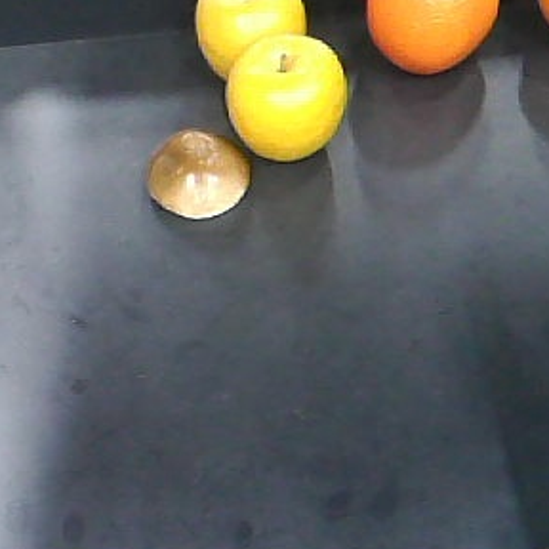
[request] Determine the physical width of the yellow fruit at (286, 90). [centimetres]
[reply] 7.7cm
